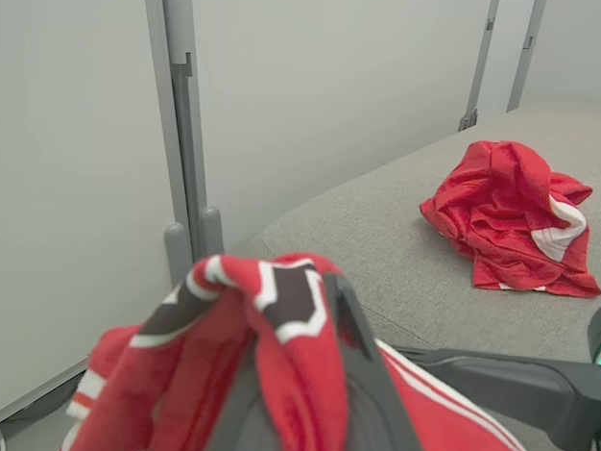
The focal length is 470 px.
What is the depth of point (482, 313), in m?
0.444
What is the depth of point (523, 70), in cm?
139.8
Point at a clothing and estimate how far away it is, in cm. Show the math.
Location: (500, 210)
Endpoints: (419, 207), (587, 222)
Apparent span = √((587 - 419)² + (222 - 207)²) = 169 px
True span ≈ 16.9 cm
Depth = focal length · true span / apparent span = 470 · 16.9 / 169 = 47.0 cm
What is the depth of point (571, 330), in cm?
42.0
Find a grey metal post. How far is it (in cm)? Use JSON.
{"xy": [517, 82], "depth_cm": 143.3}
